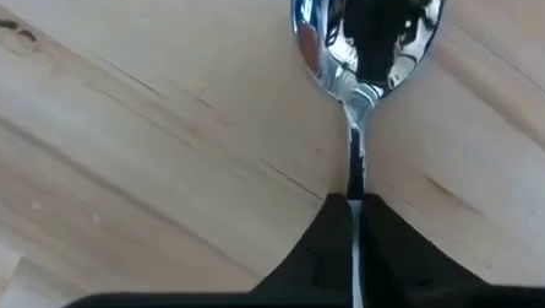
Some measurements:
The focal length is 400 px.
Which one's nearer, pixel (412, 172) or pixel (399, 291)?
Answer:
pixel (399, 291)
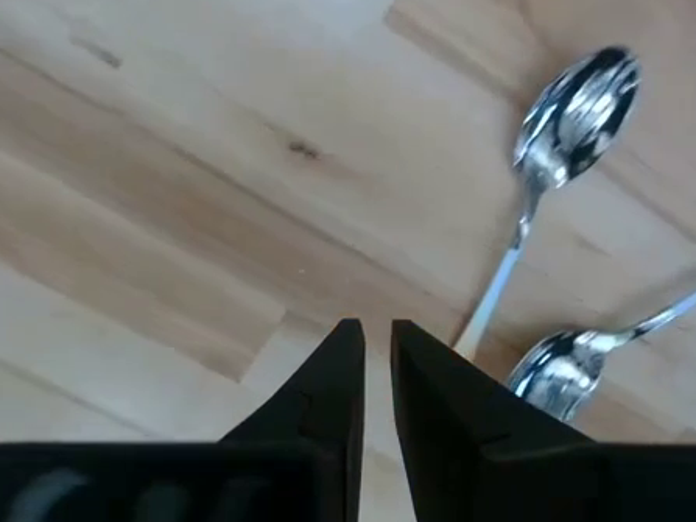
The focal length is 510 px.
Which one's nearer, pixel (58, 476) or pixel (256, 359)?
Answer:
pixel (58, 476)
